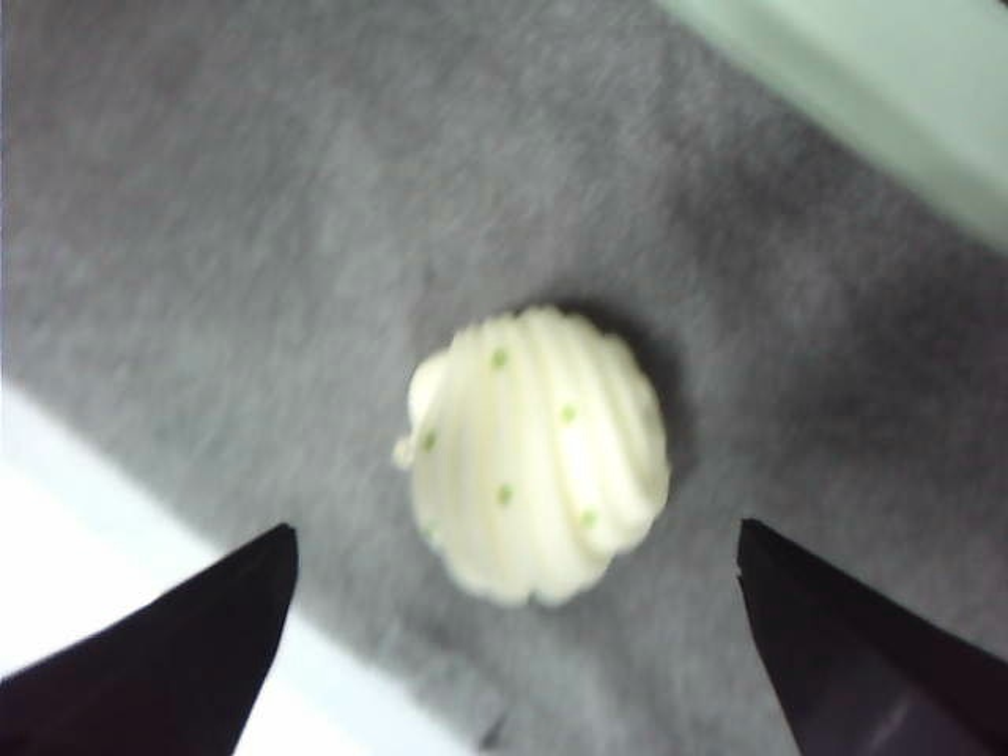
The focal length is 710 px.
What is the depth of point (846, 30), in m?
0.096
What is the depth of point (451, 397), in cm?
14.1
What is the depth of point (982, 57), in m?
0.093
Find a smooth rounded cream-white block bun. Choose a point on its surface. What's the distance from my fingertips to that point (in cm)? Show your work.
Where the fingertips would meet: at (522, 546), depth ~ 12.3 cm
Smooth rounded cream-white block bun: at (533, 448), depth ~ 13.5 cm
Ahead = object depth - fingertip depth = 13.5 - 12.3 = 1.2 cm
Right of the fingertips ~ 0.2 cm
Down from the fingertips ~ -1.6 cm
Distance = sqrt(ahead**2 + right**2 + down**2) = sqrt(1.2**2 + 0.2**2 + (-1.6)**2) = 2.0 cm
